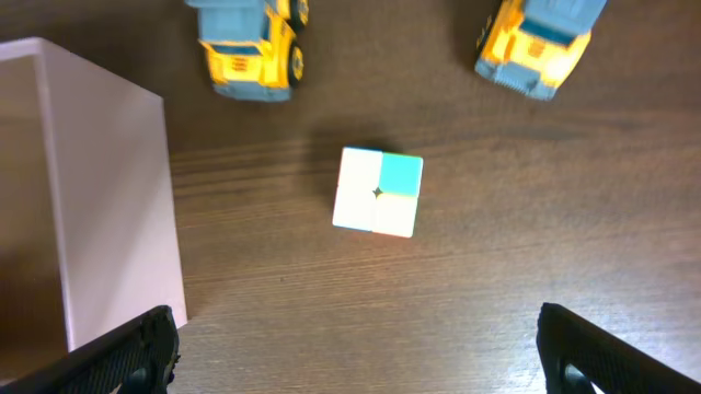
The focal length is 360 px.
[request] The truck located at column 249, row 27 remains still. In the picture, must the coloured cube located at column 380, row 175 travel down or up to get to it?
A. up B. down
[reply] A.
[request] Moving the gripper left: does that take it away from the coloured cube located at column 380, row 175?
A. Yes B. No
[reply] A.
[request] From the camera's view, is the truck positioned to the right of the gripper?
A. No B. Yes
[reply] A.
